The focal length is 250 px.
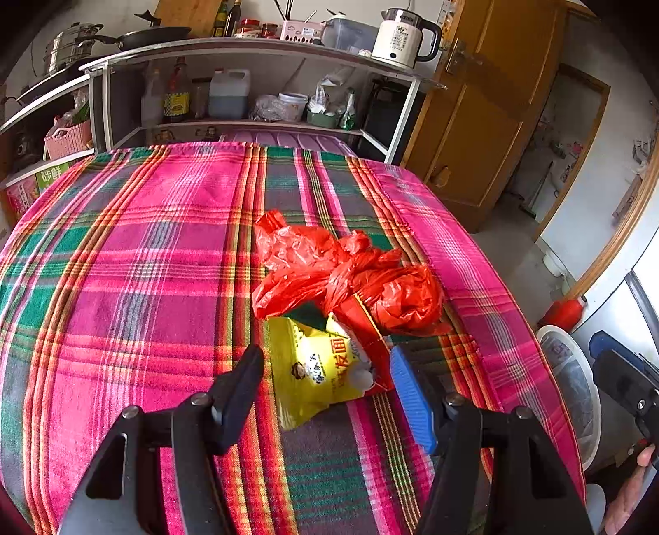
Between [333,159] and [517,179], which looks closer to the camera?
[333,159]

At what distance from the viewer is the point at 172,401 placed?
98mm

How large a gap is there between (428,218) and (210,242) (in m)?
0.238

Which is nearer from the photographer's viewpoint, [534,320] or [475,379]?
[475,379]

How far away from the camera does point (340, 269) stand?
0.418ft

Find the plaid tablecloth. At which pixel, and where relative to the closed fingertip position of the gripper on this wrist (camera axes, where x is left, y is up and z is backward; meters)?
[124,268], offset (0.145, 0.045, -0.009)

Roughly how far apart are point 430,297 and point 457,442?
7.5 centimetres

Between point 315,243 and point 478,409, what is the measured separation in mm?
113

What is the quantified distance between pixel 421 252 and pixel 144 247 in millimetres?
238

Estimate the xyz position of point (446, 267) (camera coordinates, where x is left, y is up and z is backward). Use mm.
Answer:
(-113, 14, -219)

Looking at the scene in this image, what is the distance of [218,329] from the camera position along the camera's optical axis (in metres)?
0.133

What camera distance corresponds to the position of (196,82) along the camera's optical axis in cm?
66.2

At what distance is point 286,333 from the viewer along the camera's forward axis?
11.6 centimetres

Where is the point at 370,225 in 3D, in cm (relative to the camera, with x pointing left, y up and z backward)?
(-4.2, 5.5, -23.5)

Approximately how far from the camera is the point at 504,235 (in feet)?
5.433

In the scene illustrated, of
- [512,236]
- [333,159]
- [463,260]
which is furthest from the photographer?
[512,236]

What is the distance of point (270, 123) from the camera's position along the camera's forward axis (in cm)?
84.9

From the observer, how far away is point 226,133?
0.866 metres
